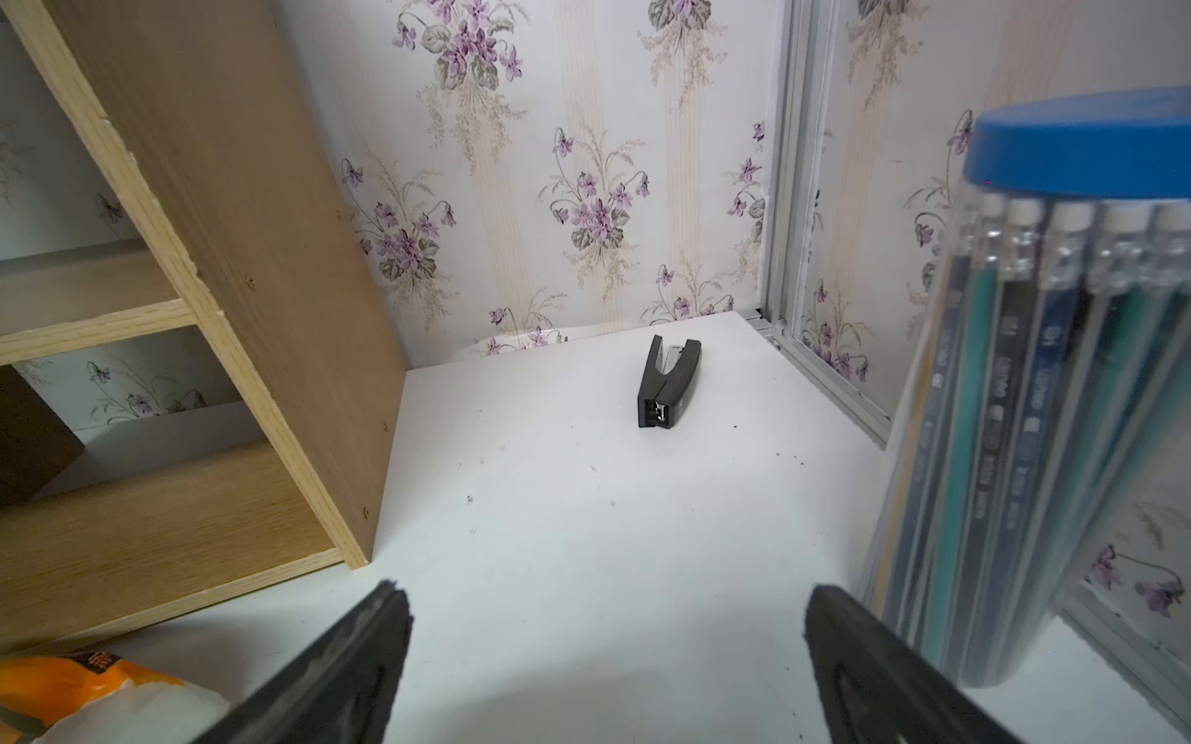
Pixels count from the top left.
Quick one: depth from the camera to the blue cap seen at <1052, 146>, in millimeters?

100 mm

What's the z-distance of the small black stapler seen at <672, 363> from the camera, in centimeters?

38.9 cm

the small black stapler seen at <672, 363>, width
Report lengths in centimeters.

4.2 cm

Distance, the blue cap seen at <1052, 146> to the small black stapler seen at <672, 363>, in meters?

0.295 m

